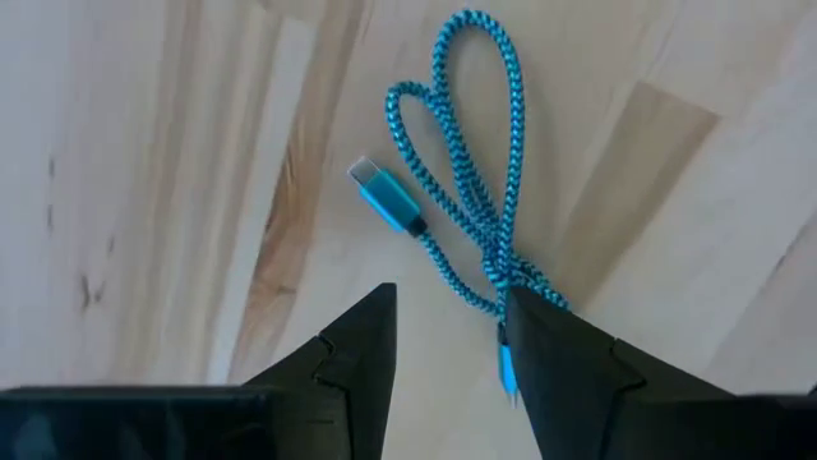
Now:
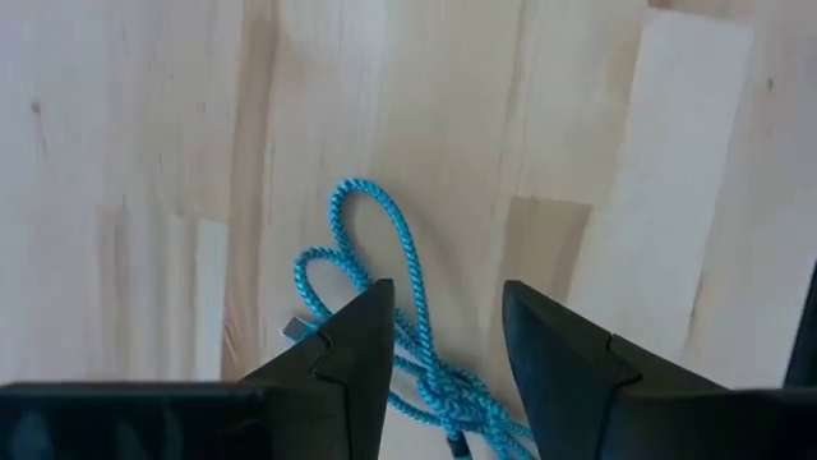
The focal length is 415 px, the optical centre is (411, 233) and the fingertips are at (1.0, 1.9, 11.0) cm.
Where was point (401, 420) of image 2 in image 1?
[457, 302]
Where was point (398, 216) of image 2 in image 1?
[515, 65]
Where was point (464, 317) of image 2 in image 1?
[545, 209]
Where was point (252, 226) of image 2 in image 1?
[345, 38]
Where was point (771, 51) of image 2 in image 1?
out of view
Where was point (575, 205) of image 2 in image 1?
[702, 112]
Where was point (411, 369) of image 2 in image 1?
[483, 243]
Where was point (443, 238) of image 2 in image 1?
[548, 106]
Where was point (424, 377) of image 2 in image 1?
[494, 255]
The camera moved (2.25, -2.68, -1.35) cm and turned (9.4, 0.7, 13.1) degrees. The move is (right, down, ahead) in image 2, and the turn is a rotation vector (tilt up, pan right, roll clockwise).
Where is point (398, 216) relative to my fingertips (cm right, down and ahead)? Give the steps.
Same point in image 1: (515, 65)
Lens distortion: small
Corrected for the turn = (515, 65) rotated by (-9.4, -0.7, -13.1) degrees = (473, 123)
Shift in y = 123 - 216 = -93 px
Pixels from centre = 123 - 233 = -110 px
Depth = (focal length · move down - pixels from centre · move ahead) / shift = (415 · (-2.68) - (-110) · (-1.35)) / (-93) = (-1112.2 - 148.5) / (-93) = -1260.7 / (-93) = 13.6 cm
Right of the camera = (x - centre x) · depth / focal length = (398 - 411) · 13.6 / 415 = -0.4 cm
Down from the camera = (y - centre y) · depth / focal length = (216 - 233) · 13.6 / 415 = -0.6 cm
From the fingertips = (right, down, depth) - fingertips = (-0.4, -0.6, 13.6) - (1.0, 1.9, 11.0) = (-1.4, -2.5, 2.6) cm
Between the fingers? no
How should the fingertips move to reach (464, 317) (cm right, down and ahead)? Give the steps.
Same point in image 1: (545, 209)
Lens distortion: small
Corrected for the turn = (545, 209) rotated by (-9.4, -0.7, -13.1) degrees = (538, 248)
Shift in x = 538 - 464 = 74 px
Pixels from centre = 538 - 411 = 127 px
Depth = (focal length · move right - pixels from centre · move ahead) / shift = (415 · 2.25 - 127 · (-1.35)) / 74 = (933.75 - (-171.45)) / 74 = 1105.2 / 74 = 14.9 cm
Right of the camera = (x - centre x) · depth / focal length = (464 - 411) · 14.9 / 415 = 1.9 cm
Down from the camera = (y - centre y) · depth / focal length = (317 - 233) · 14.9 / 415 = 3.0 cm
From the fingertips = (right, down, depth) - fingertips = (1.9, 3.0, 14.9) - (1.0, 1.9, 11.0) = (0.9, 1.1, 3.9) cm
Between the fingers? no
